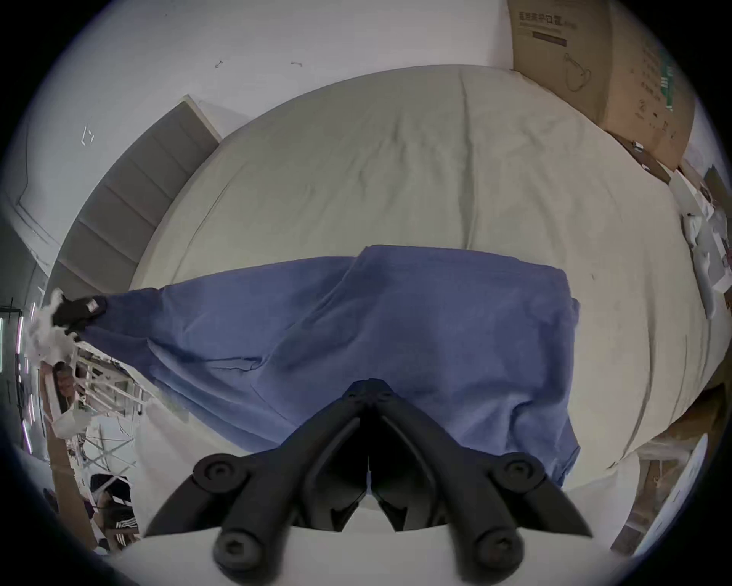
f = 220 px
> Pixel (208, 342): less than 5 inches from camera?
No
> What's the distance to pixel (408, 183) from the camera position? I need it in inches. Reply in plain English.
It's roughly 8.7 inches from the lens.
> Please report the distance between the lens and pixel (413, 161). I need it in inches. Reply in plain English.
9.3 inches from the camera.
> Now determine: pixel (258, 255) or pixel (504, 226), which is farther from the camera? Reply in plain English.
That would be pixel (258, 255).
